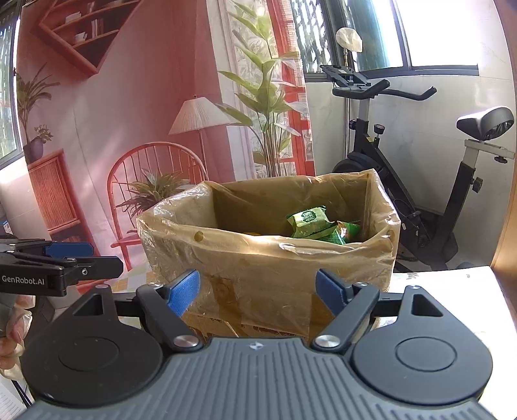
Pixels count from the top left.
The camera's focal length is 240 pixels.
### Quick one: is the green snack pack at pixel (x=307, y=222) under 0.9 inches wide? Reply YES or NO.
NO

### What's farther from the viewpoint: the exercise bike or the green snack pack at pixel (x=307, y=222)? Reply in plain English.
Between the exercise bike and the green snack pack at pixel (x=307, y=222), the greater distance from the camera belongs to the exercise bike.

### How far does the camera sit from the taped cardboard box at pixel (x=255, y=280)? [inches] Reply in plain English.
The taped cardboard box at pixel (x=255, y=280) has a depth from the camera of 8.9 inches.

